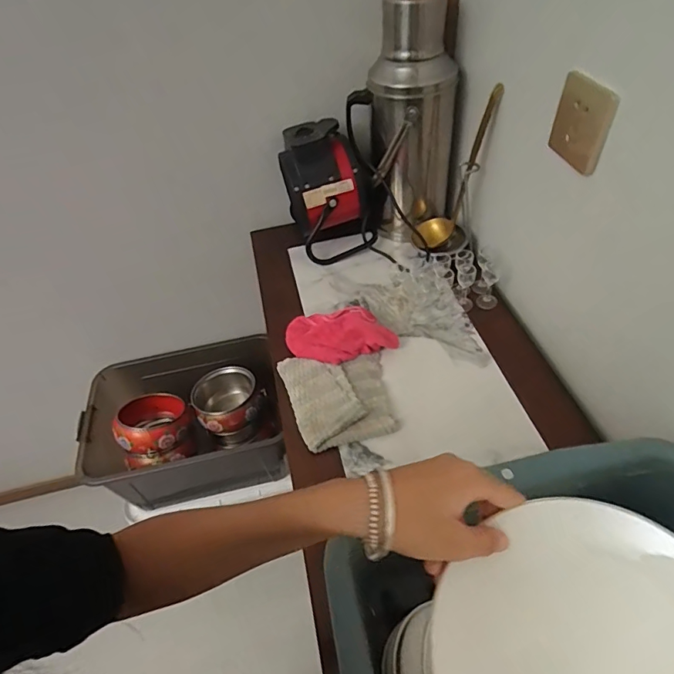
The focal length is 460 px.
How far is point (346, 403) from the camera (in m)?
0.693
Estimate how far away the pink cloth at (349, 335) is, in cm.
77.3
